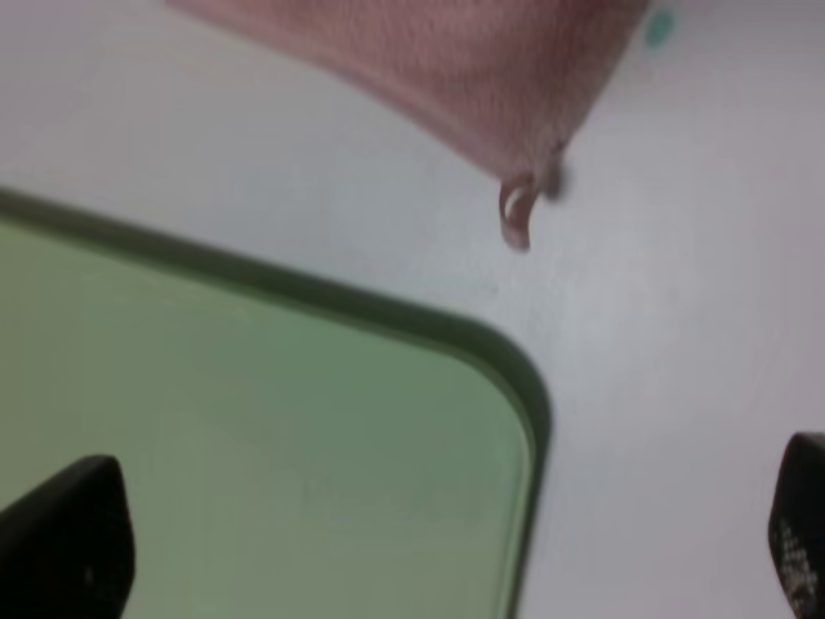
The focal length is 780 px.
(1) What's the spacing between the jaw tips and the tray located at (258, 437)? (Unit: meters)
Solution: 0.204
